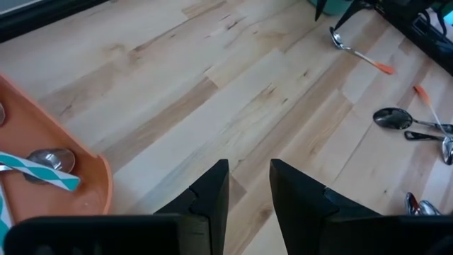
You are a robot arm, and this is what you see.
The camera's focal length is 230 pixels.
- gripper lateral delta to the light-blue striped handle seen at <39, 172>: Left 20 centimeters
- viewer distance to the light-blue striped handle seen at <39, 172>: 23 centimeters
